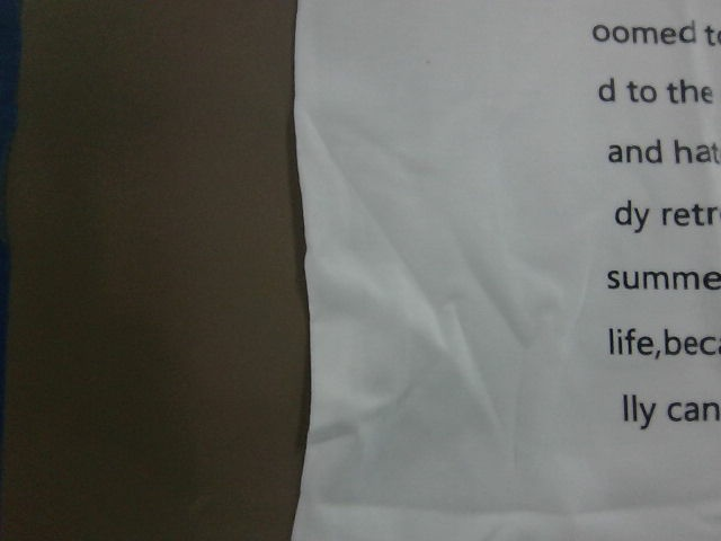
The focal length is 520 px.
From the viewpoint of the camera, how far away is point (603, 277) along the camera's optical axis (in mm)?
184

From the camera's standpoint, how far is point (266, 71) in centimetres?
18.2

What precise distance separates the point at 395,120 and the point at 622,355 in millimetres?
114

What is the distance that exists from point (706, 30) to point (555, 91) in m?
0.063

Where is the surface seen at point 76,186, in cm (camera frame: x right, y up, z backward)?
(-9.5, 2.9, -17.5)

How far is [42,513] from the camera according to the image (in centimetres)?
16.6

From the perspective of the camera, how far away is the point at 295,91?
0.182 m

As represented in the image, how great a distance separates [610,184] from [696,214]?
1.31 inches

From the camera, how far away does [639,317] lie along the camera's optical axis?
18.3cm

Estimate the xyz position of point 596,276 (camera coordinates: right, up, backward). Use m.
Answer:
(0.083, -0.001, -0.184)

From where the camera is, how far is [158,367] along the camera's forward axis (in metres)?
0.172

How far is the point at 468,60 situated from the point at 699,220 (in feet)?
0.329

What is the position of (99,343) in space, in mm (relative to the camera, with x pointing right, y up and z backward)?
(-86, -23, -172)

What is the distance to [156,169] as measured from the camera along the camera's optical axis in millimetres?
177

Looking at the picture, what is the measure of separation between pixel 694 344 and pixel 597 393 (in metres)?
0.039

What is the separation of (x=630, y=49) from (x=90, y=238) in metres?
0.201

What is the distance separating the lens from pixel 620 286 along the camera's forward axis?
0.604 ft

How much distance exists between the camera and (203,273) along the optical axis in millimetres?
175
